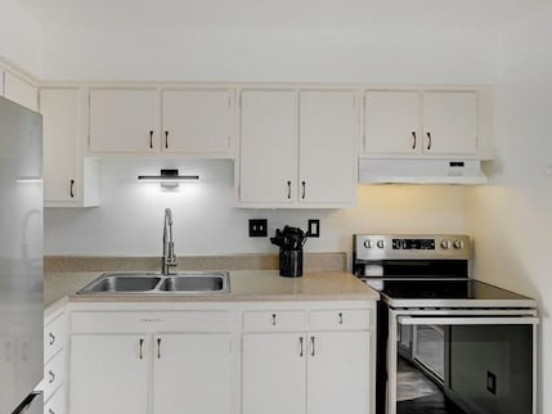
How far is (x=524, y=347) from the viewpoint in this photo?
8.36 feet

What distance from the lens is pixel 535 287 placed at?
261 centimetres

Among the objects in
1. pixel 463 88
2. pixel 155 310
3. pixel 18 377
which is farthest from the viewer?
pixel 463 88

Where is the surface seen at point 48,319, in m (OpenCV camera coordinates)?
(-1.06, 0.52, 2.17)

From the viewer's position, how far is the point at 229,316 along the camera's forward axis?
255cm

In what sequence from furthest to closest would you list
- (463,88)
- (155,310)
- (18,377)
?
(463,88)
(155,310)
(18,377)

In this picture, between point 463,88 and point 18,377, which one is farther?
point 463,88

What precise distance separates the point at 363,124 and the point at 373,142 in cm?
12

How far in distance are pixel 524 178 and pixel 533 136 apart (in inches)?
8.8

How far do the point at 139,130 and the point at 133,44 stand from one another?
52 cm

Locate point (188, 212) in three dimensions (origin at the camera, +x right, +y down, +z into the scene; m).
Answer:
(-0.58, 0.04, 3.14)

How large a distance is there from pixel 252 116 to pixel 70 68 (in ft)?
3.65

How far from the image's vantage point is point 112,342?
97.8 inches

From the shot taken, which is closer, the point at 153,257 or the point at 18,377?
the point at 18,377

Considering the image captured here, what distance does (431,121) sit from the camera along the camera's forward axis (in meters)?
2.94

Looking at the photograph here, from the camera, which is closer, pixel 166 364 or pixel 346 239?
pixel 166 364

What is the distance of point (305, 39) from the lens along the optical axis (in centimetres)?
287

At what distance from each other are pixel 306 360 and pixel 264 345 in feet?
0.79

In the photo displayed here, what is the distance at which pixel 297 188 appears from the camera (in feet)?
9.47

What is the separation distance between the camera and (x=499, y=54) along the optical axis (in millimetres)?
2953

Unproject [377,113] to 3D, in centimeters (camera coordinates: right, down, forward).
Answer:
(60, -55, 291)

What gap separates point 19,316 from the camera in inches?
51.8

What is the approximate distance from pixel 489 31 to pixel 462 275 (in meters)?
1.51
